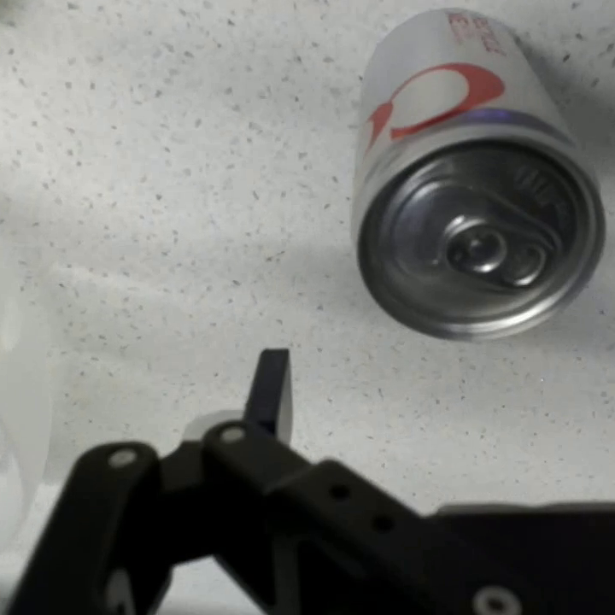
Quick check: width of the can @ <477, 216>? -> about 5.1 cm
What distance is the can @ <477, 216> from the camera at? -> about 13.3 cm
